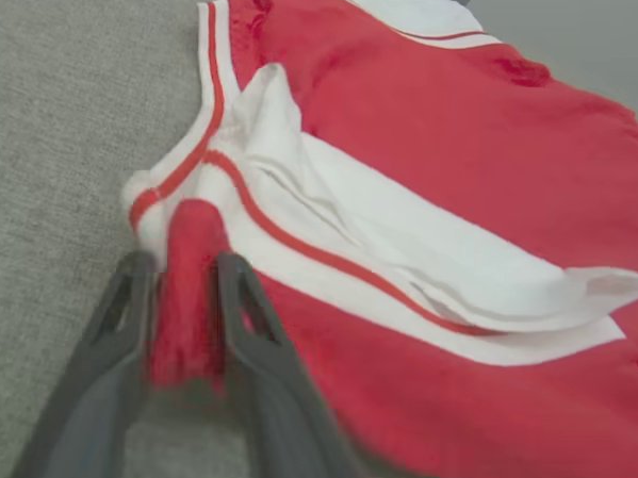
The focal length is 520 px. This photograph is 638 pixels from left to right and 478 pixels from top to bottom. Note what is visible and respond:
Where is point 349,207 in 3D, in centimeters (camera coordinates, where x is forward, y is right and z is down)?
(15.6, 0.8, -0.9)

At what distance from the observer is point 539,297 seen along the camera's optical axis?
166 millimetres

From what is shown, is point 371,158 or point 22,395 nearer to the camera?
point 22,395

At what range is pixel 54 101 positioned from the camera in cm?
15.9

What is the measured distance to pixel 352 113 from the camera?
217 mm

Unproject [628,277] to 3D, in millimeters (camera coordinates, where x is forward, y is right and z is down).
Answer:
(169, 87, 11)

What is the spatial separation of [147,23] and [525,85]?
21.2 centimetres

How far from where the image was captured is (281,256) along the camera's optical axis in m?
0.125

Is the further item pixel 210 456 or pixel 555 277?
pixel 555 277

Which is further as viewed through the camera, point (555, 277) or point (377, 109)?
point (377, 109)

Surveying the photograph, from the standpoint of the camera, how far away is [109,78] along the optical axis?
0.178 meters

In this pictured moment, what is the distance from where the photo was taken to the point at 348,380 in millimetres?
128

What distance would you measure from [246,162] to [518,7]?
2.372 feet

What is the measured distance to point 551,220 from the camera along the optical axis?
0.235 meters

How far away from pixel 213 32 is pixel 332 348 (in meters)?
0.144

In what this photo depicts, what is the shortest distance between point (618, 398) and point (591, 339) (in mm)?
19

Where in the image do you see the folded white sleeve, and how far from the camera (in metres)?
(403, 237), 0.160 metres

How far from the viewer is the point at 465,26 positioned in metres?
0.330
